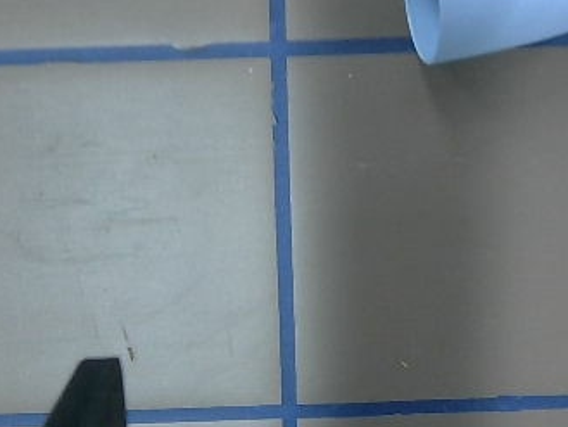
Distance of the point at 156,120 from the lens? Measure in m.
0.488 m
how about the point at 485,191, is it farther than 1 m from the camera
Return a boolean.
false
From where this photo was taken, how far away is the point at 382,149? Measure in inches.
19.3 in
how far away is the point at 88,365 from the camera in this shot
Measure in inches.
5.4 in
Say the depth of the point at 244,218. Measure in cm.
49.9 cm
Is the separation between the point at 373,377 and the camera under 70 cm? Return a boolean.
true
